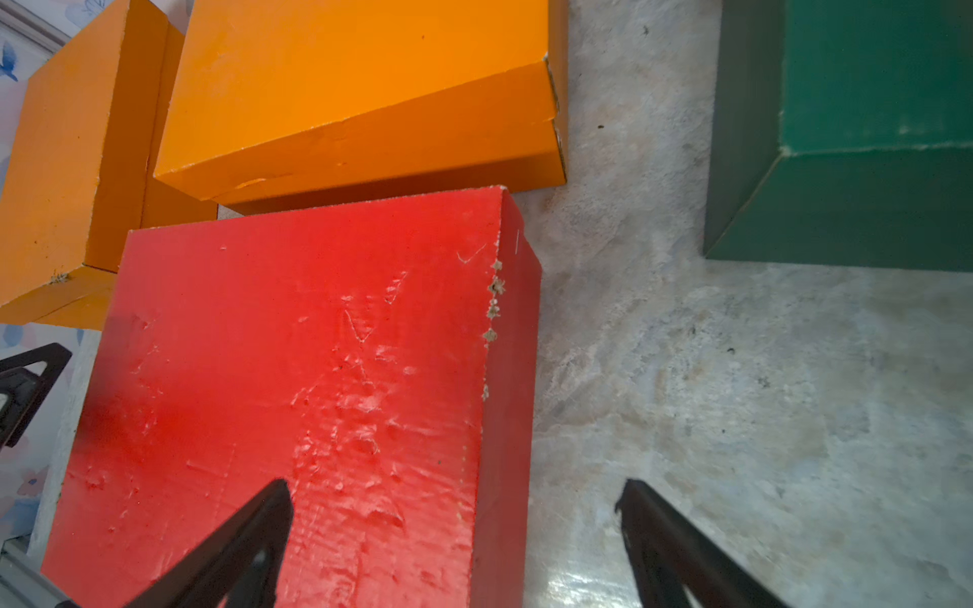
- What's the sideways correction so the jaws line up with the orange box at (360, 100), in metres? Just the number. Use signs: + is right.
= -0.066
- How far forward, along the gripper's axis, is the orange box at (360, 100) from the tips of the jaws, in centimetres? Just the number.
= 17.4
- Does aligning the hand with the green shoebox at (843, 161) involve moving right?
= yes
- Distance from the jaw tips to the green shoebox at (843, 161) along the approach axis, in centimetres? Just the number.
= 6.0
